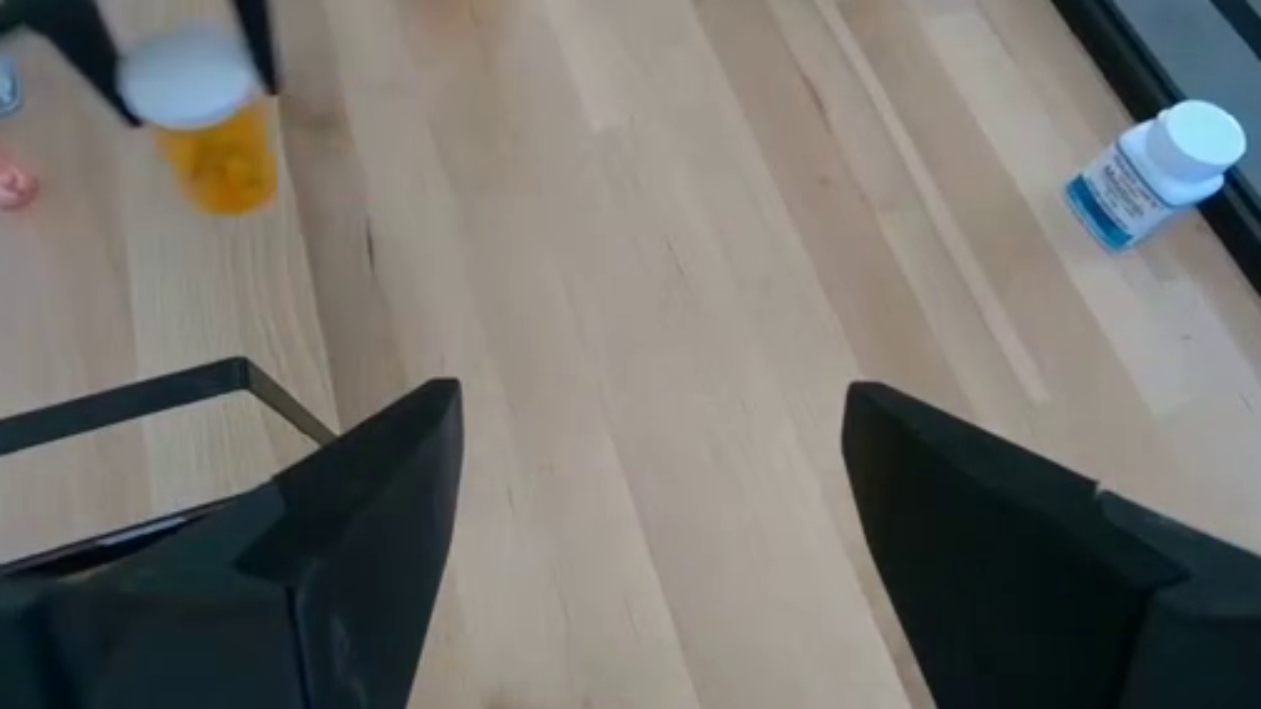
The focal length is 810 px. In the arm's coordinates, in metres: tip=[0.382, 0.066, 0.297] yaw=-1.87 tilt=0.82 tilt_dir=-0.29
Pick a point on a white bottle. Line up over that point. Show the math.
White bottle: pixel (1152, 176)
Where the gripper would land: (606, 597)
Offset right in the picture ≈ 0.293 m
Offset up in the picture ≈ 0.203 m
Picture right, in the arm's axes = (cos(yaw), sin(yaw)) = (cos(-1.87), sin(-1.87)) = (-0.295, -0.956)
Picture up, in the arm's axes = (-sin(yaw), cos(yaw)) = (0.956, -0.295)
Move = offset right * picture right + offset up * picture up = 0.293 * (-0.295, -0.956) + 0.203 * (0.956, -0.295) = (0.108, -0.340) m
Goal = tip + move = (0.382, 0.066) + (0.108, -0.340) = (0.490, -0.274) m
Length of the move = sqrt(0.108^2 + (-0.340)^2) = 0.357 m
Lined up before moving (within 0.02 m)? 0.357 >= 0.02, so no
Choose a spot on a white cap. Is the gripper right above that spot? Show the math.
White cap: pixel (188, 78)
Where the gripper would land: (606, 597)
Offset right in the picture ≈ -0.148 m
Offset up in the picture ≈ 0.153 m
Picture right, in the arm's axes = (cos(yaw), sin(yaw)) = (cos(-1.87), sin(-1.87)) = (-0.295, -0.956)
Picture up, in the arm's axes = (-sin(yaw), cos(yaw)) = (0.956, -0.295)
Move = offset right * picture right + offset up * picture up = -0.148 * (-0.295, -0.956) + 0.153 * (0.956, -0.295) = (0.190, 0.096) m
Goal = tip + move = (0.382, 0.066) + (0.190, 0.096) = (0.572, 0.162) m
Length of the move = sqrt(0.190^2 + 0.096^2) = 0.213 m
Lined up (within 0.02 m)? 0.213 >= 0.02, so no
